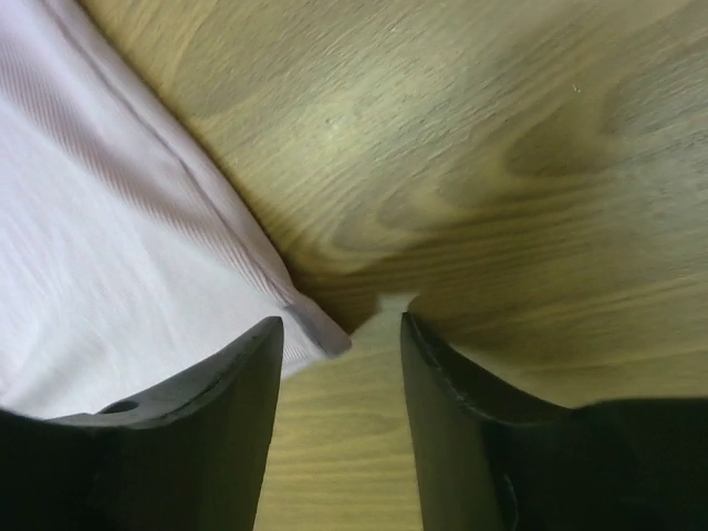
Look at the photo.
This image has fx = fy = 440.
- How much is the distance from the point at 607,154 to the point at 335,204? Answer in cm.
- ~7.7 cm
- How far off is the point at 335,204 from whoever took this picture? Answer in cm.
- ~14.2 cm
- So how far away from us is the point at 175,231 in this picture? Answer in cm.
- ~18.4 cm
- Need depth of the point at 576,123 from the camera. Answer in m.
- ~0.101 m
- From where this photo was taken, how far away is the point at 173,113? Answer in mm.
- ~158 mm
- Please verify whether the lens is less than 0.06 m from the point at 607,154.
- No
